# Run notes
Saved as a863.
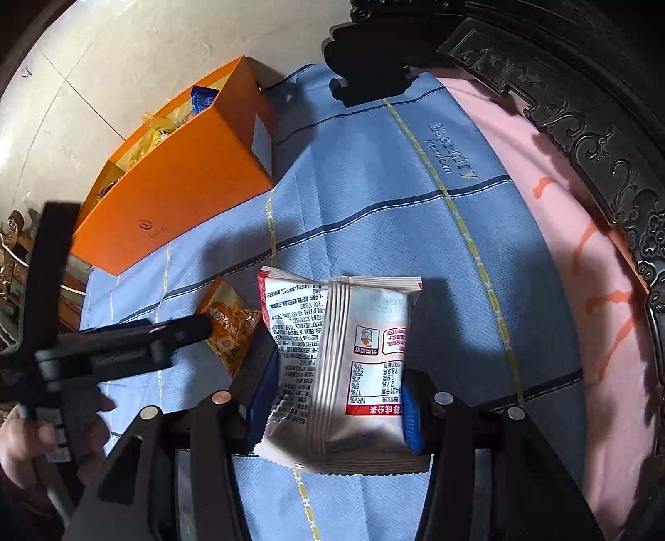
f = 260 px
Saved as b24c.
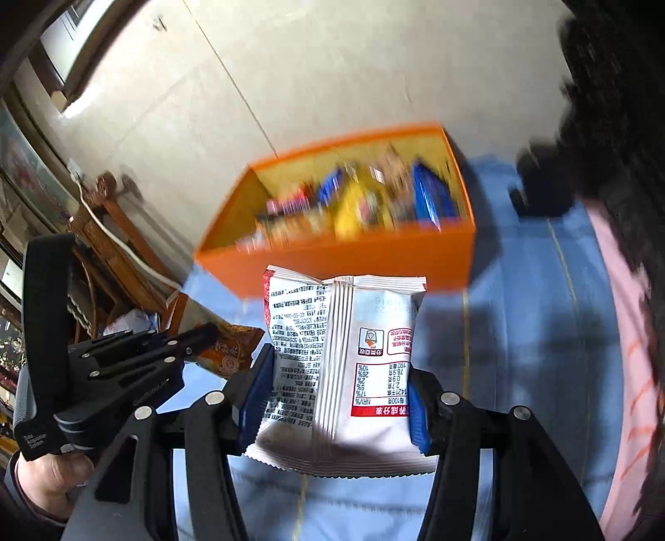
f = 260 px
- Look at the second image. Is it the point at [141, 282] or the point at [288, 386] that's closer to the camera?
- It looks like the point at [288, 386] is nearer.
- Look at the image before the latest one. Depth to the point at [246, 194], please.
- About 25.0 cm.
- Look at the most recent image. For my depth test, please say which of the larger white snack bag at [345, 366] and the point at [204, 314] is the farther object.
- the point at [204, 314]
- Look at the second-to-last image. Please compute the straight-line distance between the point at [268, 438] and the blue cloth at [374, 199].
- Straight line: 18.8 cm.
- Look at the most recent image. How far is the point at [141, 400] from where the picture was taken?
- Looks like 8.5 cm.
